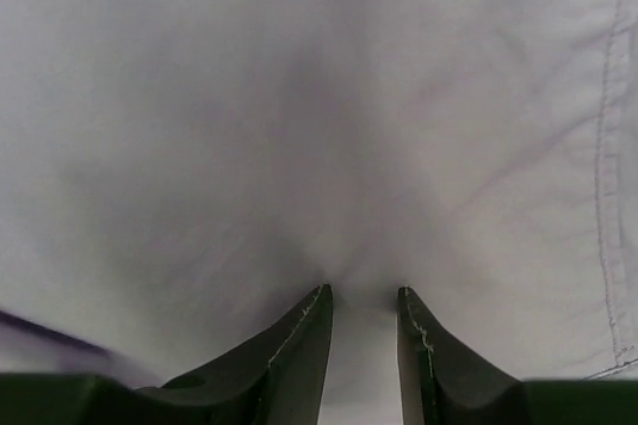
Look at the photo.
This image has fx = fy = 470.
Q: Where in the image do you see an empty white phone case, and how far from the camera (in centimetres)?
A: no empty white phone case in view
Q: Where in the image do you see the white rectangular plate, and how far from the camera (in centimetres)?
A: not in view
